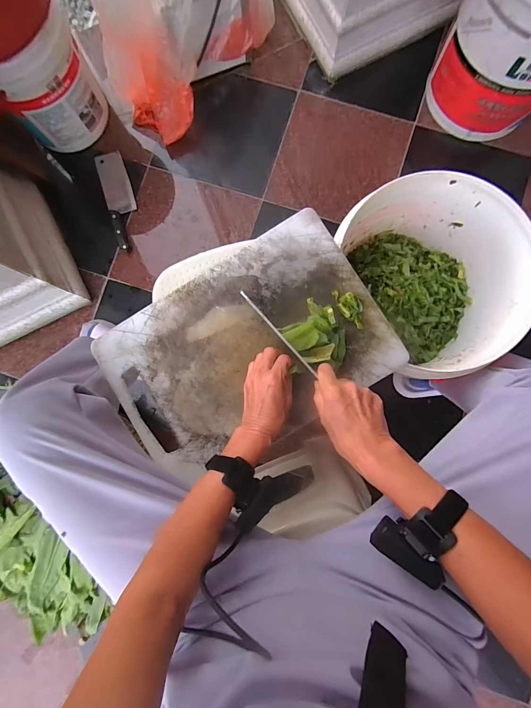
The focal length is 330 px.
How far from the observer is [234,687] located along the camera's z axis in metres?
0.266

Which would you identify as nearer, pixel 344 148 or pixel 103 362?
pixel 103 362

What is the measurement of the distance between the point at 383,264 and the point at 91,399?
564 mm

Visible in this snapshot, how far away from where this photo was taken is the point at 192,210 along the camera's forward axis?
32.75 inches

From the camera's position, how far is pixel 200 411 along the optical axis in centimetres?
48.6

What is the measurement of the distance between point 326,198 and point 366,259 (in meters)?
0.242

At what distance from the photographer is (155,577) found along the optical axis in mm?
294

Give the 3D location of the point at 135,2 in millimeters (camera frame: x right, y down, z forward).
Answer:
(-252, -684, 643)

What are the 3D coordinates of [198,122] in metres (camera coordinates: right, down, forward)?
(-0.177, -0.610, 0.871)

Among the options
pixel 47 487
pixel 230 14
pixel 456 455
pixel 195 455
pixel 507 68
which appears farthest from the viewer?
pixel 230 14

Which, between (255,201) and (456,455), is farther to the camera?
(255,201)

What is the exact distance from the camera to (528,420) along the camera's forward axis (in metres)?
0.365

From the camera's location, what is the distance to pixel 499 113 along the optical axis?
0.730 m

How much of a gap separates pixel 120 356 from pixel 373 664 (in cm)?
45.6

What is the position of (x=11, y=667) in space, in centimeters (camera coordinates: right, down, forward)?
(-57.0, 70.2, 74.2)

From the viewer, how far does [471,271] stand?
25.66 inches

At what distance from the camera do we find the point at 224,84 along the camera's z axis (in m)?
0.858

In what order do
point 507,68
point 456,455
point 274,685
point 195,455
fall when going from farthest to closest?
1. point 507,68
2. point 195,455
3. point 456,455
4. point 274,685

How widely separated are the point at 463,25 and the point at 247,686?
106.5cm

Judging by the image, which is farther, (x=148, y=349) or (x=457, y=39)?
(x=457, y=39)

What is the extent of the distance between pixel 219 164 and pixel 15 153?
0.501 metres

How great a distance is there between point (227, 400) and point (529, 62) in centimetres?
82.2

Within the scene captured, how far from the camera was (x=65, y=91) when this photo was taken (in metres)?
0.719
